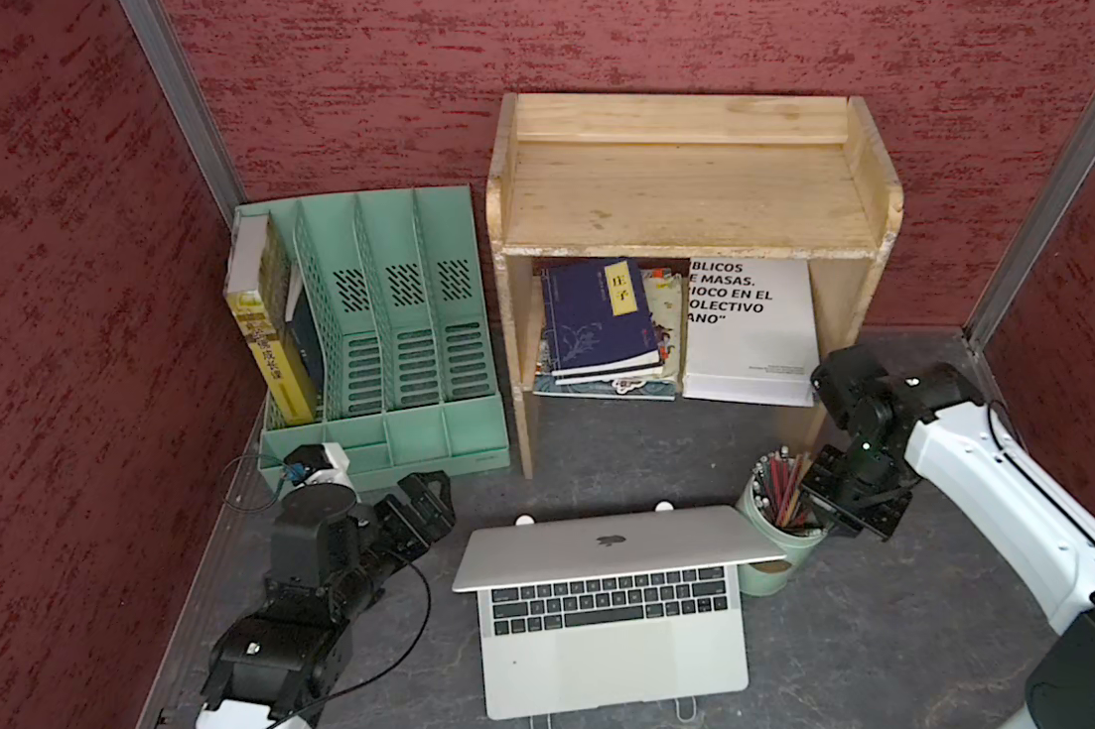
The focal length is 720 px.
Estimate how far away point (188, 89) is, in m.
0.920
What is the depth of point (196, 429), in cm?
98.9
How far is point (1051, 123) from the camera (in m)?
0.979
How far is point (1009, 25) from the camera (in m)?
0.879
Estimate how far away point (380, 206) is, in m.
1.050
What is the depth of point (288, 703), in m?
0.490
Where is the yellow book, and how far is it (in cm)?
(257, 283), 91.2 cm
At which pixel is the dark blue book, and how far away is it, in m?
(598, 316), 0.908 m
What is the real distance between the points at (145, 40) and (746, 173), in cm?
73.6
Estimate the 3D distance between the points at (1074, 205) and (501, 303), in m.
0.842
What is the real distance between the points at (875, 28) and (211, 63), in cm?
83.4
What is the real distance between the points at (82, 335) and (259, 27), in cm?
42.5
